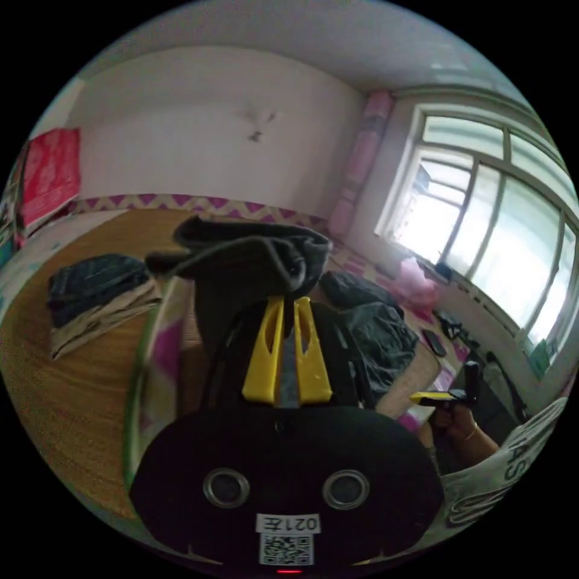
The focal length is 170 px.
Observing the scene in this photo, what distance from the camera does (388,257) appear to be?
6.718 feet

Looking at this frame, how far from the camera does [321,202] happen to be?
2.658 meters

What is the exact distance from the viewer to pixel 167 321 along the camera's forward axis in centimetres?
55.8

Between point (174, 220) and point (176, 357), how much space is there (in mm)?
1728

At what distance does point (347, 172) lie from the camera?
2204 millimetres

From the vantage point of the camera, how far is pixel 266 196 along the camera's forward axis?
234.6cm

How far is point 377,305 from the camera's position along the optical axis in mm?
910

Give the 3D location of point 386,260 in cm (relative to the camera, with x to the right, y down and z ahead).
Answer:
(125.6, -44.9, 206.4)

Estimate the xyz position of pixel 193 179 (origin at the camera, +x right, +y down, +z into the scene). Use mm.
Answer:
(-1370, -1587, 1805)

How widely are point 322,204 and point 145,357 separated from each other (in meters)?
3.054

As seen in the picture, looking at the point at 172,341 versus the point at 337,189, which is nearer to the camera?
the point at 172,341

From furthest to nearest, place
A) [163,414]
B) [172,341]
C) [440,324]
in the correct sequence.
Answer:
[440,324]
[172,341]
[163,414]

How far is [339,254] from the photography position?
79.43 inches

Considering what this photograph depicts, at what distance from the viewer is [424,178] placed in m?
1.847

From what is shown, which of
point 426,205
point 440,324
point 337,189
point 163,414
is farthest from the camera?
point 337,189

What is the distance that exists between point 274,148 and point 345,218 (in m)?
1.550

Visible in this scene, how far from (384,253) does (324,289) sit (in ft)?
5.095

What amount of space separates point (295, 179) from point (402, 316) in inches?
95.83

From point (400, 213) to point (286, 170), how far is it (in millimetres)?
1789

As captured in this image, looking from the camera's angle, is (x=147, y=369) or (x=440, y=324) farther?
(x=440, y=324)

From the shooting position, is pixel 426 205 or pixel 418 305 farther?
pixel 426 205

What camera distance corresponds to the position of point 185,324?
1.849 ft

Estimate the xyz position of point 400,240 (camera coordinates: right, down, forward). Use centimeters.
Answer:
(152.3, -75.5, 206.7)
